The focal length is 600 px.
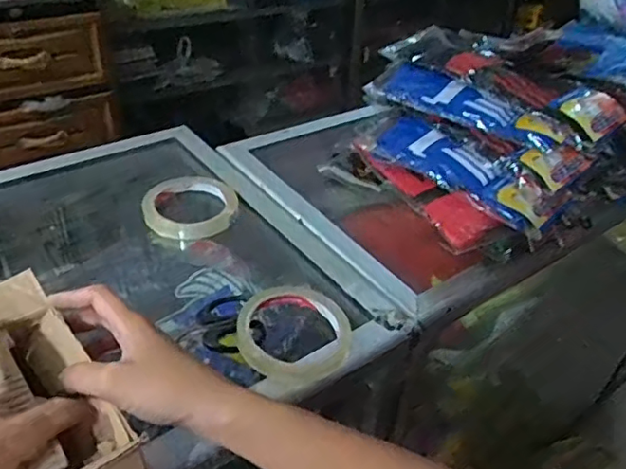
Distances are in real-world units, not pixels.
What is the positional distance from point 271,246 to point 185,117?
1.55 meters

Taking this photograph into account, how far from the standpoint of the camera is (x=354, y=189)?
29.79 inches

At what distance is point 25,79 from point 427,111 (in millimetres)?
1263

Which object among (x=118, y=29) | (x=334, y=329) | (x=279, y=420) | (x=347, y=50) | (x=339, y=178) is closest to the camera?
(x=279, y=420)

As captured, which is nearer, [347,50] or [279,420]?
[279,420]

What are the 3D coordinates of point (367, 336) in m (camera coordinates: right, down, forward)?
(0.048, 0.090, 0.522)

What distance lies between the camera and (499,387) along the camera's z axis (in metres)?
1.32

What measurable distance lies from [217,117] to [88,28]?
628mm

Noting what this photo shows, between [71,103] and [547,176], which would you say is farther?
[71,103]

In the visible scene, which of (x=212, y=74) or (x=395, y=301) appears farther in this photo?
(x=212, y=74)

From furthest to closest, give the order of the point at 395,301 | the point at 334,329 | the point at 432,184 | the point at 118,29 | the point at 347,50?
the point at 347,50, the point at 118,29, the point at 432,184, the point at 395,301, the point at 334,329

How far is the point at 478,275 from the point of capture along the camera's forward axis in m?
0.61

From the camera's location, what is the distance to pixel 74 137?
5.685 ft

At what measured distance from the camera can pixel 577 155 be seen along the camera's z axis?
0.62 meters

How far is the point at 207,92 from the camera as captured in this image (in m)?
2.08

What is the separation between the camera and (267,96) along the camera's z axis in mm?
2138

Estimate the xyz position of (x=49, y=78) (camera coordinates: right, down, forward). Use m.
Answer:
(-0.687, -0.409, 1.599)

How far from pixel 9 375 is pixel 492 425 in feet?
3.93

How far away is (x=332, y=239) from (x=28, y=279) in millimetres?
316

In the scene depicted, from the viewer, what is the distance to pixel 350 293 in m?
0.56

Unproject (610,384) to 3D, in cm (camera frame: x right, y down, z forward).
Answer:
(103.3, 52.1, 202.2)

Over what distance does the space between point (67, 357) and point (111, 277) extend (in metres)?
1.69

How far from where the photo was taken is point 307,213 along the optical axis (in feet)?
2.26
